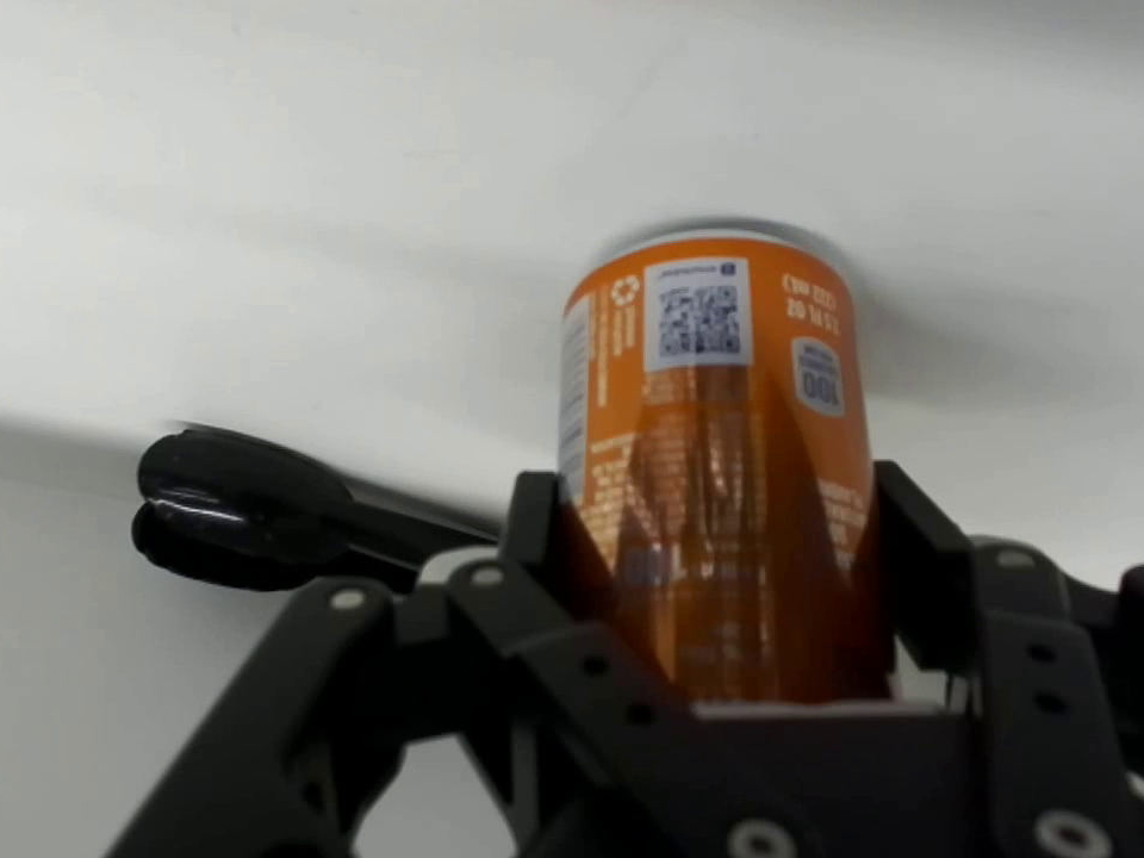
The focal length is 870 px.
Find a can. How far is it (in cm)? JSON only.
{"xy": [713, 439], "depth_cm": 13.7}
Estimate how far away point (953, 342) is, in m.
0.183
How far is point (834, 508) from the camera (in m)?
0.136
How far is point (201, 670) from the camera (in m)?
0.354
